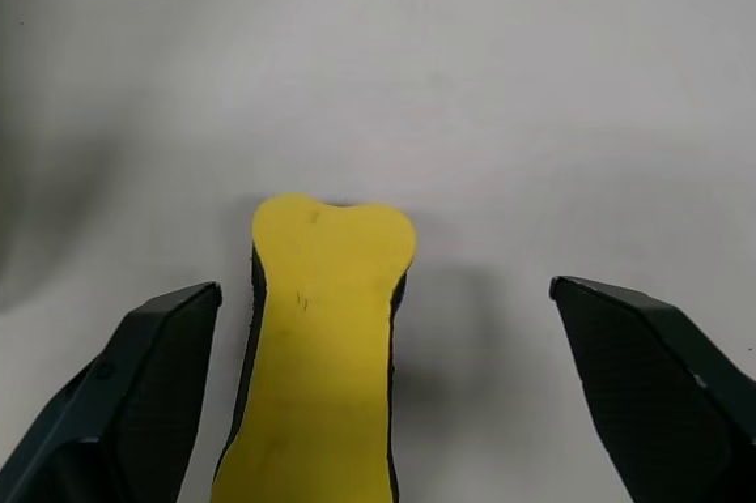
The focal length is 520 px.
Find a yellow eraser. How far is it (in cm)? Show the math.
Location: (314, 378)
Endpoints: (244, 368), (392, 389)
Apparent span = √((392 - 244)² + (389 - 368)²) = 149 px
Actual span ≈ 2.9 cm
Distance from the camera = focal length · actual span / apparent span = 520 · 2.9 / 149 = 10.1 cm
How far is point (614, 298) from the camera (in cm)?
8.2
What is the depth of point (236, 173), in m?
0.130
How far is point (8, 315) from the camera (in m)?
0.114
